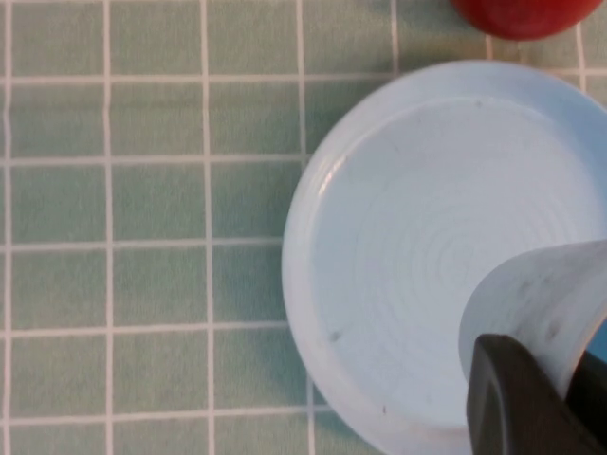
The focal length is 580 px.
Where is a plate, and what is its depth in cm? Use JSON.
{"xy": [417, 255], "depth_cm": 30.8}
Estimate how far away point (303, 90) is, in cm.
31.6
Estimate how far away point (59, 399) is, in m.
0.30
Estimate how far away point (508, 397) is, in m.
0.09
